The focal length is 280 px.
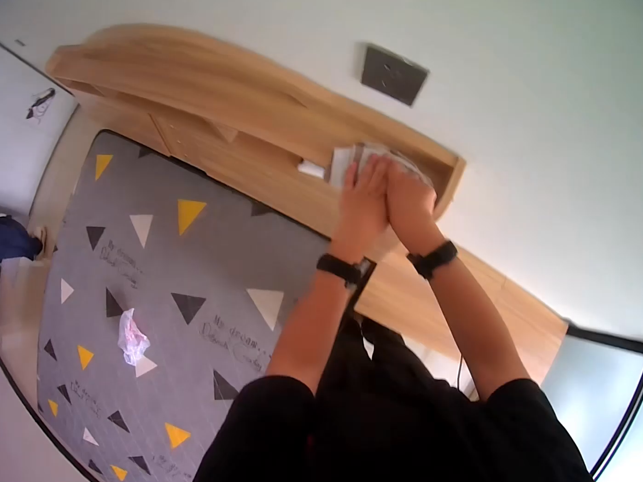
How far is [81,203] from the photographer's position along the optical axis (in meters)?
0.99

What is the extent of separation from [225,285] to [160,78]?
0.71 meters

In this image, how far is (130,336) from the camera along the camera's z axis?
87.3cm

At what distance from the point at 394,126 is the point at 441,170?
107 mm

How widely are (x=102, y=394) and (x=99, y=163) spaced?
111.1 centimetres

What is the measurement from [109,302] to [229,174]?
79.9 centimetres

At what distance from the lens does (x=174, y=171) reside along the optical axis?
0.98 metres

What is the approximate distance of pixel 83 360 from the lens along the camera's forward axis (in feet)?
3.03

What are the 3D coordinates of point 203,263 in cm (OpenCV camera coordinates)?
(-43.0, 7.8, 96.8)

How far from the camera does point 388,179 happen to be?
43.7 cm

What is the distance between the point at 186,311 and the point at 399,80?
3.253ft

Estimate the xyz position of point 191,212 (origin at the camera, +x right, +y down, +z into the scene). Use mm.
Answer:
(-479, -110, 970)

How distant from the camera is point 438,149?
0.42 m

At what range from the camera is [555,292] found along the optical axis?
31.81 inches

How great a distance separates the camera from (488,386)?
0.26m

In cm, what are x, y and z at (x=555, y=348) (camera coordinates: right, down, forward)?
(91.7, 39.8, 76.4)

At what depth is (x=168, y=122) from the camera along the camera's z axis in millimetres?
708

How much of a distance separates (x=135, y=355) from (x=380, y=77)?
1.22 metres
